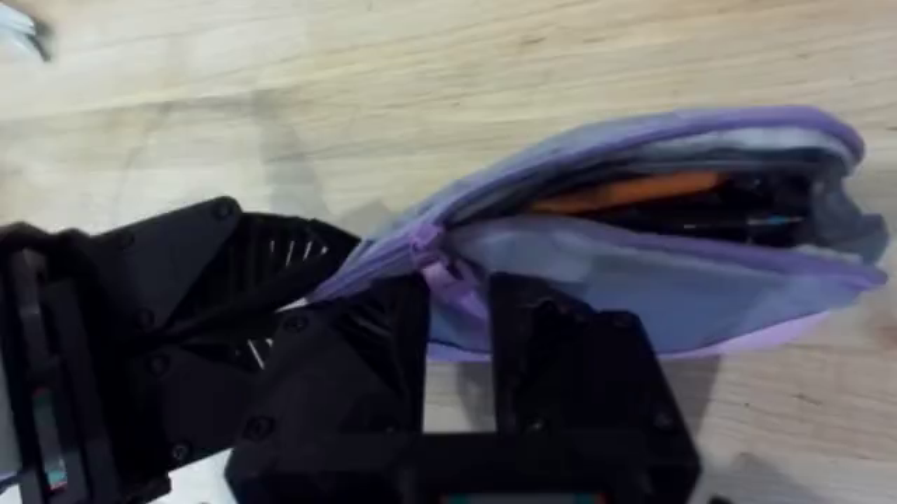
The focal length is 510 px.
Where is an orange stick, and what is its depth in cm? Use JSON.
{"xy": [632, 189], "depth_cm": 19.7}
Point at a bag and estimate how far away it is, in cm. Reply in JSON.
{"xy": [659, 266], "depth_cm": 18.7}
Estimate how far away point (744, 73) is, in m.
0.232
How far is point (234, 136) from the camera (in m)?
0.336
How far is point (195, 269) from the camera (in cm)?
18.2
